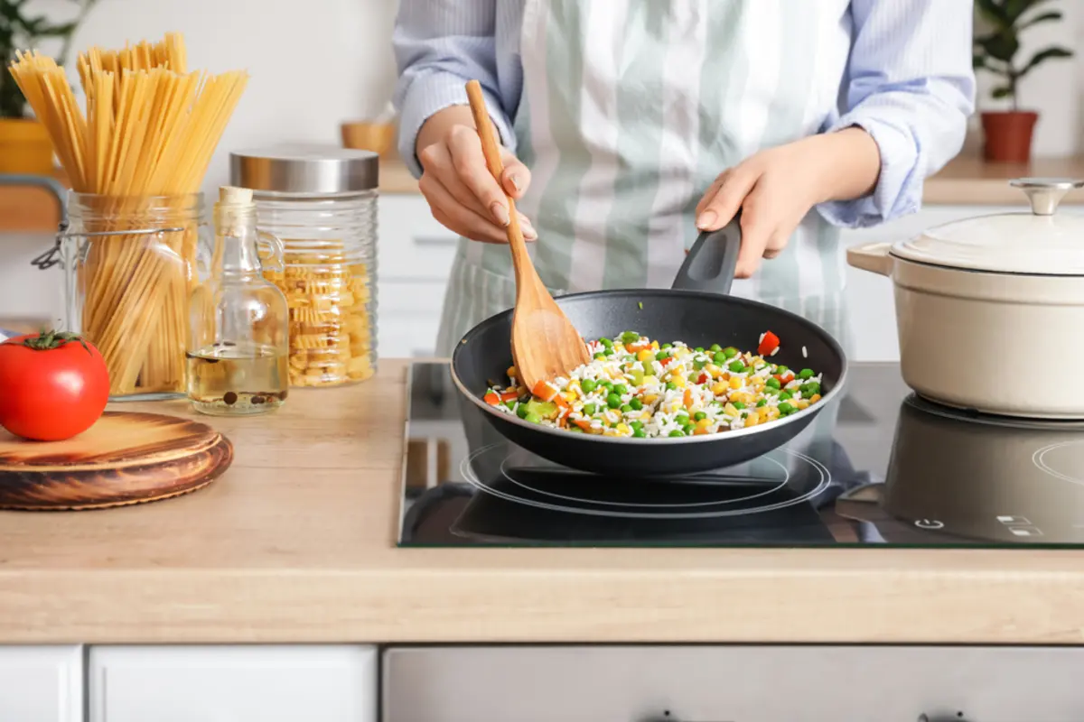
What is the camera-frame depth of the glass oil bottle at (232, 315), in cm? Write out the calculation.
Edges: (236, 187), (236, 414)
Real size across the line of sight ≈ 19.3 cm
Apparent size = 414 - 187 = 227 px
Focal length ≈ 1230 px
Depth = focal length · real size / apparent size = 1230 · 19.3 / 227 = 104.6 cm
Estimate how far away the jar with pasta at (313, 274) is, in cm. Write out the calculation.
Edges: (303, 144), (303, 387)
Real size across the line of sight ≈ 22.3 cm
Apparent size = 387 - 144 = 243 px
Depth = focal length · real size / apparent size = 1230 · 22.3 / 243 = 112.9 cm
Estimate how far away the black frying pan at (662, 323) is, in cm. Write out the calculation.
Edges: (453, 380), (845, 380)
Real size across the line of sight ≈ 32.0 cm
Apparent size = 845 - 453 = 392 px
Depth = focal length · real size / apparent size = 1230 · 32.0 / 392 = 100.4 cm
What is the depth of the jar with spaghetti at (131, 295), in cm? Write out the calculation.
Edges: (128, 196), (128, 396)
Real size across the line of sight ≈ 16.8 cm
Apparent size = 396 - 196 = 200 px
Depth = focal length · real size / apparent size = 1230 · 16.8 / 200 = 103.3 cm
